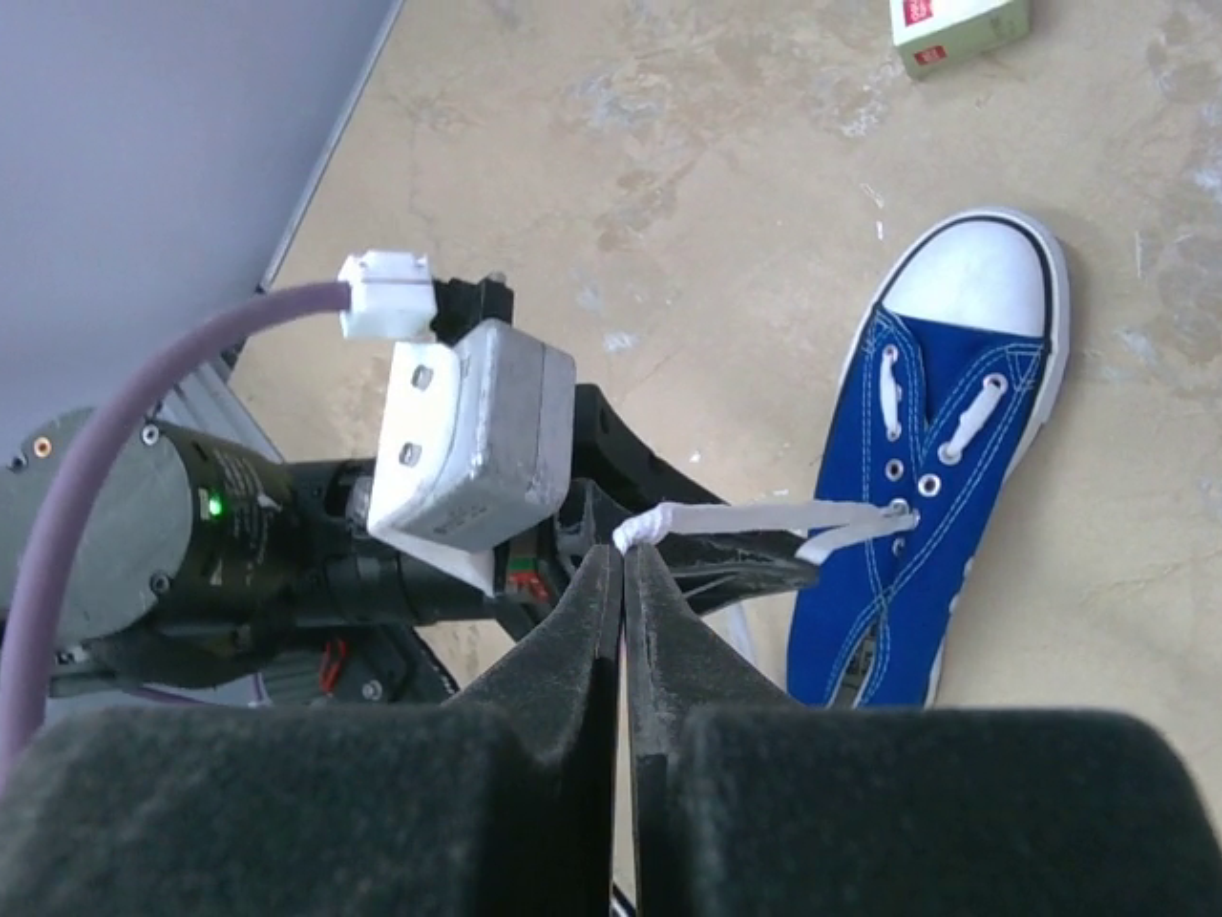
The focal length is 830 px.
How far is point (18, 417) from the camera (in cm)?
67.7
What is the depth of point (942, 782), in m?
0.032
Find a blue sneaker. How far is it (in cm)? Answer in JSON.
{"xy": [957, 363], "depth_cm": 34.7}
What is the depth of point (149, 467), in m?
0.207
